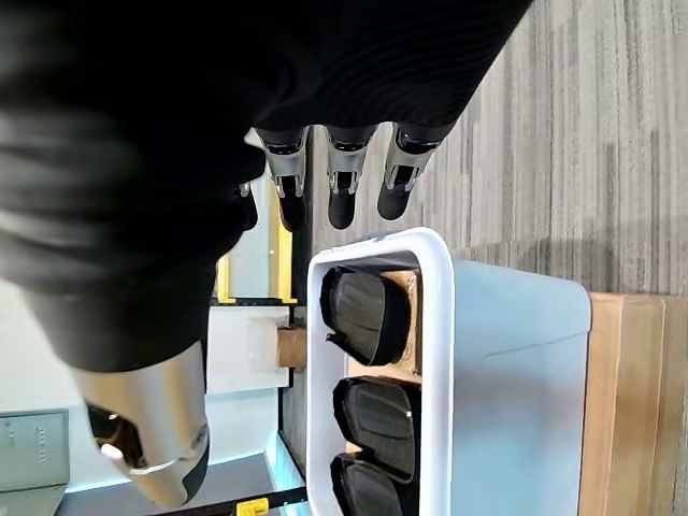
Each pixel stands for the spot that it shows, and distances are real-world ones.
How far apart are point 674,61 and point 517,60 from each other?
29.0cm

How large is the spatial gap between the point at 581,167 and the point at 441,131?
0.666 metres

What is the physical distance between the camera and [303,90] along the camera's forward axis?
65 millimetres

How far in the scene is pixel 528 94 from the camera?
694mm

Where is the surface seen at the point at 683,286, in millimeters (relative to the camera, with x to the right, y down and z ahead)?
(516, 18, 488)

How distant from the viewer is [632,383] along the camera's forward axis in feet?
1.469

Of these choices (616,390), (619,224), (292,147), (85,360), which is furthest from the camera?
(619,224)

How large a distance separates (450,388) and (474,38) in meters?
0.302

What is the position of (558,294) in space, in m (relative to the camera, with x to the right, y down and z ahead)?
(0.286, 0.025, 0.423)

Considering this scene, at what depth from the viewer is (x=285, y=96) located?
62 mm

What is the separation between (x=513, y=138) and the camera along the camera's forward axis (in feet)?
2.397

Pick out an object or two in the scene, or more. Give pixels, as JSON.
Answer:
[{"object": "box", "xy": [436, 321]}]

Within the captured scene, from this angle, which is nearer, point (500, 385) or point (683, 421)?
point (500, 385)

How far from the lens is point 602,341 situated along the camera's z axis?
1.448 feet

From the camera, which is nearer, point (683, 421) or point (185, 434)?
point (185, 434)

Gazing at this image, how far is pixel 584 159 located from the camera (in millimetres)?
607

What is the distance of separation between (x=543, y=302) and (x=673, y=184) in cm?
31.7

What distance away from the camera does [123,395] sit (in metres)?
0.064
